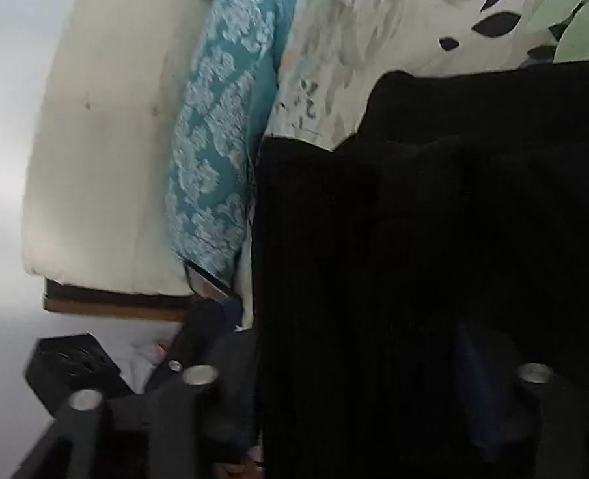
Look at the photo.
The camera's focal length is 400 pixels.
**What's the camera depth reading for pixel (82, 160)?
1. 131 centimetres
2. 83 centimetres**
2. 83 centimetres

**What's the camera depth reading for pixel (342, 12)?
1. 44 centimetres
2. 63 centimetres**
1. 44 centimetres

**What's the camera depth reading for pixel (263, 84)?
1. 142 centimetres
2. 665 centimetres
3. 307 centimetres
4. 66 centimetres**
4. 66 centimetres

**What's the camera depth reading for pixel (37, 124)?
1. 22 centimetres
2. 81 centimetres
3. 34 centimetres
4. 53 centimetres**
2. 81 centimetres

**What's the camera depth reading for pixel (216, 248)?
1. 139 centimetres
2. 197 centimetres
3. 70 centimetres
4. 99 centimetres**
3. 70 centimetres

